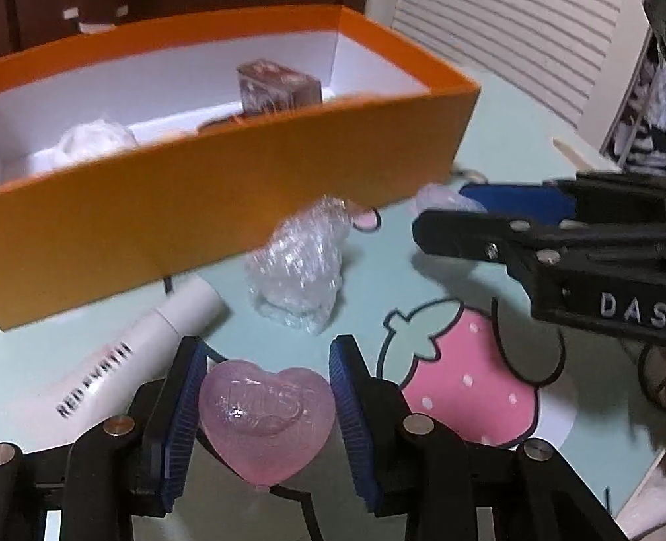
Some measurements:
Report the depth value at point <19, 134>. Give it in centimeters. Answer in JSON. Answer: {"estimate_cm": 17.0}
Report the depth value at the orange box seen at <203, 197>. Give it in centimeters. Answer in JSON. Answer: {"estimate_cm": 13.4}
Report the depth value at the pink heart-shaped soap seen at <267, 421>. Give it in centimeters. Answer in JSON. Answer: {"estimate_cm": 9.5}
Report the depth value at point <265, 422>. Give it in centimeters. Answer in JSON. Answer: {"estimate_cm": 9.5}
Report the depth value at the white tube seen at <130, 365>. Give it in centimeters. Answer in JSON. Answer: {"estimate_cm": 11.7}
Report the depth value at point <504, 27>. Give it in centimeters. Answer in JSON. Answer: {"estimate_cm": 55.9}
